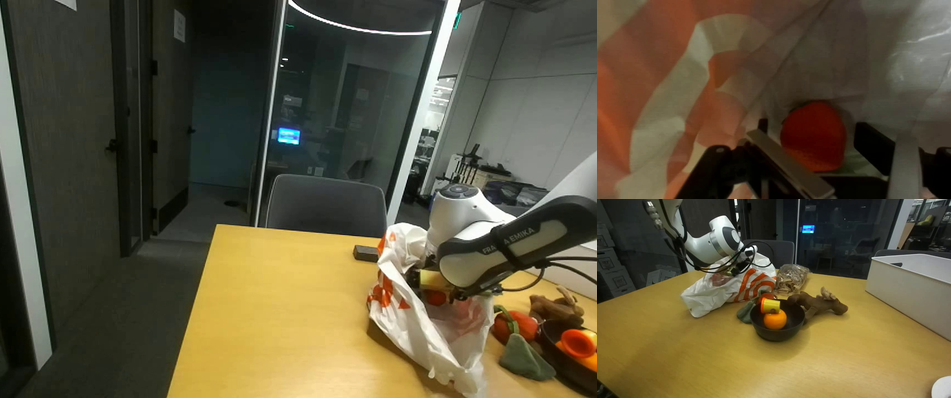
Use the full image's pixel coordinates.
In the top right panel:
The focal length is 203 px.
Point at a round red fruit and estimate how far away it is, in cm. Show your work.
Location: (814, 135)
Endpoints: (780, 136), (847, 136)
Size in pixels = 847 - 780 = 67 px
Physical size ~ 4.6 cm
Distance = focal length * physical size / size in pixels = 203 * 4.6 / 67 = 13.9 cm
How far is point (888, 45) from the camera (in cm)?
12.1
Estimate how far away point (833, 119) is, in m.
0.14
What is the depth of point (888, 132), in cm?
15.6
